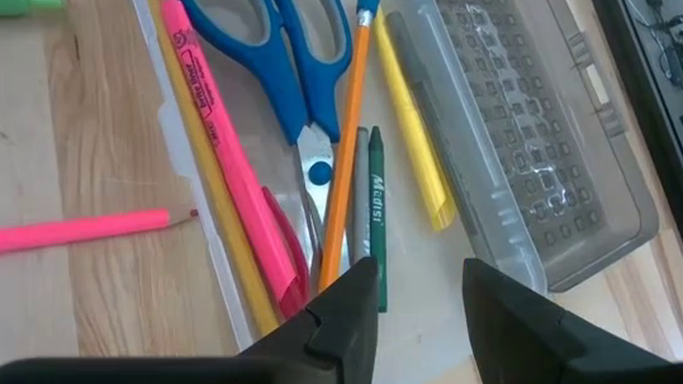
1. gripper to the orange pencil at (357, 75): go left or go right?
left
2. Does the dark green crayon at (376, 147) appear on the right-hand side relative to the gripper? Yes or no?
no
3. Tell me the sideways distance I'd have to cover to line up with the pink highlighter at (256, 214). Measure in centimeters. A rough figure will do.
6 centimeters to the left
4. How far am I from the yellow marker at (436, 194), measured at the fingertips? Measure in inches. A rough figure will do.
4 inches
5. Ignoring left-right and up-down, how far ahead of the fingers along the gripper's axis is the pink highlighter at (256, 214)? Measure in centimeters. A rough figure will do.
5 centimeters
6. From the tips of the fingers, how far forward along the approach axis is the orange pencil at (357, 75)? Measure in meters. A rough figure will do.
0.11 meters
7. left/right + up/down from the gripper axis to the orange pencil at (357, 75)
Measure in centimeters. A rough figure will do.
2 centimeters to the left and 4 centimeters up
